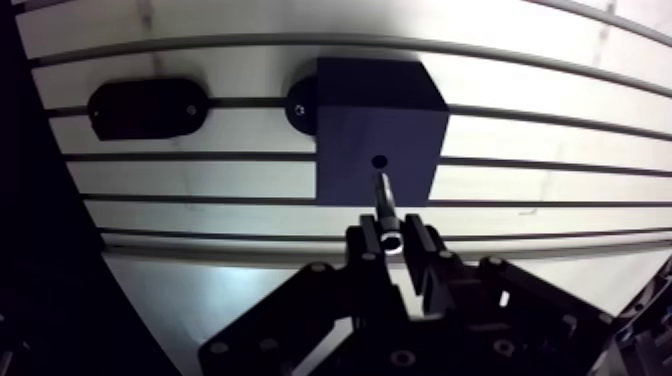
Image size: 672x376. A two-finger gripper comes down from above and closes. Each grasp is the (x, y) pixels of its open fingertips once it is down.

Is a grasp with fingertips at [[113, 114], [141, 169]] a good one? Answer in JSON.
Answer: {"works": false, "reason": "finger_hits_object"}

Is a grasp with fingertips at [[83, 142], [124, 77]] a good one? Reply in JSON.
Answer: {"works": false, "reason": "slips"}

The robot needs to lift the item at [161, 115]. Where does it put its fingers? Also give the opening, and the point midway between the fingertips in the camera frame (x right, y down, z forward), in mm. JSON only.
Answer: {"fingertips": [[105, 72], [128, 142]], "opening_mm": 66, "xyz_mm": [-162, -66, 268]}

